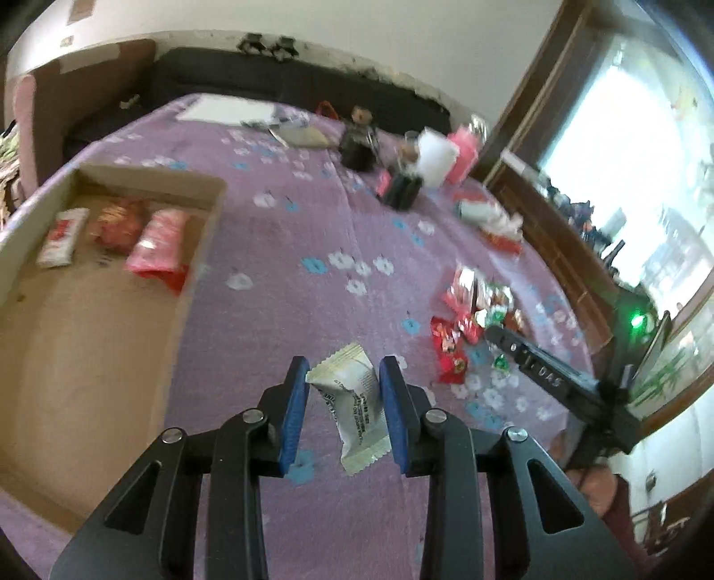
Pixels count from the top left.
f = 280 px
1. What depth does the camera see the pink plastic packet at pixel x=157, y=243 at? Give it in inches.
7.0 in
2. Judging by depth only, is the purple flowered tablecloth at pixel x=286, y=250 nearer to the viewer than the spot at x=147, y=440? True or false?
False
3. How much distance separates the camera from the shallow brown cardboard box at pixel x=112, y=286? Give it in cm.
15.6 cm
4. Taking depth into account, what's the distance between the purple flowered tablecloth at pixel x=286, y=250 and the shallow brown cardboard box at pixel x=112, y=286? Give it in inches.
6.4 in
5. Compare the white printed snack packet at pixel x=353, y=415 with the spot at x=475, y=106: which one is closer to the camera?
The white printed snack packet at pixel x=353, y=415
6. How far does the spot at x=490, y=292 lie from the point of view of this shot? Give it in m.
0.330 m
